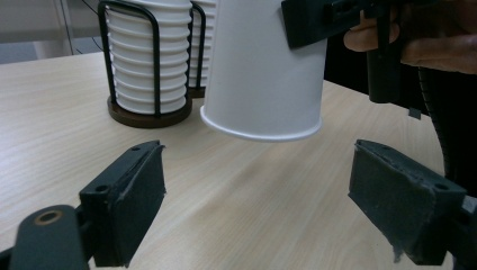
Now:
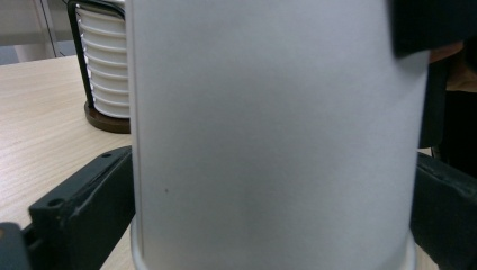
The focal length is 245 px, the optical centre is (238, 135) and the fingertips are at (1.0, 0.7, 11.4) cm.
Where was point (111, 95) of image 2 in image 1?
[134, 91]
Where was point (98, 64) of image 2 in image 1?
[122, 62]
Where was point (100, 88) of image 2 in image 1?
[123, 84]
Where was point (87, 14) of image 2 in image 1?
[115, 15]
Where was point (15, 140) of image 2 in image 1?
[45, 131]
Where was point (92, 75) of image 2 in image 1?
[116, 72]
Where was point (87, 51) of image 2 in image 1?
[113, 49]
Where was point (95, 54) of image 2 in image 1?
[120, 52]
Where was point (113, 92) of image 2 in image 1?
[135, 89]
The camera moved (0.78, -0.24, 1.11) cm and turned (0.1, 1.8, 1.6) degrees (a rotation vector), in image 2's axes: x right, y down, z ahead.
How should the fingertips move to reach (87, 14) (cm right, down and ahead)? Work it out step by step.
Same point in image 1: (115, 15)
Lens distortion: small
Corrected for the turn = (115, 15) rotated by (-0.1, -1.8, -1.6) degrees = (102, 17)
Shift in x = 102 − 87 = 15 px
Pixels from centre = 102 − 238 = -136 px
Depth = (focal length × move right − pixels from centre × move ahead) ÷ shift = (245 × 0.78 − (-136) × 1.11) ÷ 15 = (191.1 − (-150.96)) ÷ 15 = 342.06 ÷ 15 = 22.8 cm
Right of the camera ≈ -14.3 cm
Down from the camera ≈ -11.4 cm
Offset = (right, down, depth) − fingertips = (-14.3, -11.4, 22.8) − (1.0, 0.7, 11.4) = (-15.3, -12.1, 11.4) cm
Would the fingertips close on that exact spot? no
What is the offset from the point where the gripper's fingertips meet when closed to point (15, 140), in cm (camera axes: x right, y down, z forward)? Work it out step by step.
Same point in image 1: (45, 131)
Lens distortion: small
Corrected for the turn = (45, 131) rotated by (-0.1, -1.8, -1.6) degrees = (32, 137)
Shift in x = 32 − 15 = 17 px
Pixels from centre = 32 − 238 = -206 px
Depth = (focal length × move right − pixels from centre × move ahead) ÷ shift = (245 × 0.78 − (-206) × 1.11) ÷ 17 = (191.1 − (-228.66)) ÷ 17 = 419.76 ÷ 17 = 24.7 cm
Right of the camera ≈ -22.8 cm
Down from the camera ≈ 0.5 cm
Offset = (right, down, depth) − fingertips = (-22.8, 0.5, 24.7) − (1.0, 0.7, 11.4) = (-23.8, -0.2, 13.3) cm
Would the fingertips close on that exact spot? no
